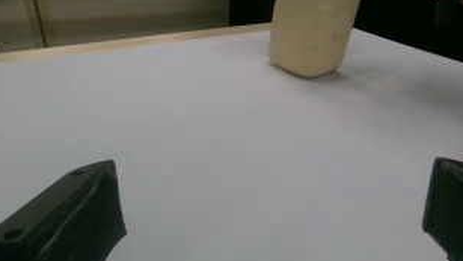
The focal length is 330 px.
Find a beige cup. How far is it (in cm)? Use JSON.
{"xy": [315, 6], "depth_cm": 35.9}
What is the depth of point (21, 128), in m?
0.261
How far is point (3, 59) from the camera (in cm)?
41.2
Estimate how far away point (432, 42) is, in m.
0.788
